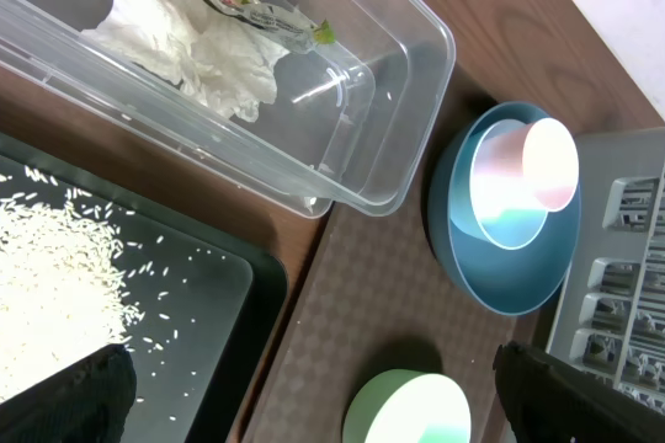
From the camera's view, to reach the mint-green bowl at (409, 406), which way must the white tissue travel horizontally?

Right.

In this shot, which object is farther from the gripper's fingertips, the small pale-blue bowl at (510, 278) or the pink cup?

The small pale-blue bowl.

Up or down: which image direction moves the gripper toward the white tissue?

Up.

